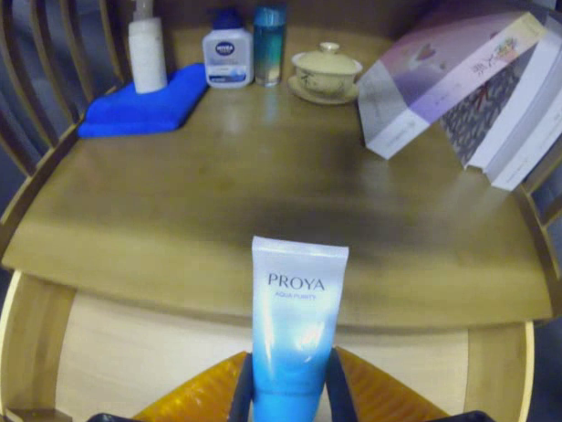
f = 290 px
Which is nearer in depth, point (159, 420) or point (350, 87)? point (159, 420)
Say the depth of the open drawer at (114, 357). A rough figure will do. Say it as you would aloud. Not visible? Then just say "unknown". twenty-four centimetres
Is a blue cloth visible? yes
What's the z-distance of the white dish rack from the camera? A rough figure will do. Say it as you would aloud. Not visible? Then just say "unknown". unknown
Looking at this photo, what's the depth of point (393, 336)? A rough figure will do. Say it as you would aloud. twenty-seven centimetres
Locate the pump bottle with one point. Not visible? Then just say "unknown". (147, 42)
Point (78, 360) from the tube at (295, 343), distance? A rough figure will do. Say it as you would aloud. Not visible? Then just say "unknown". twenty-nine centimetres
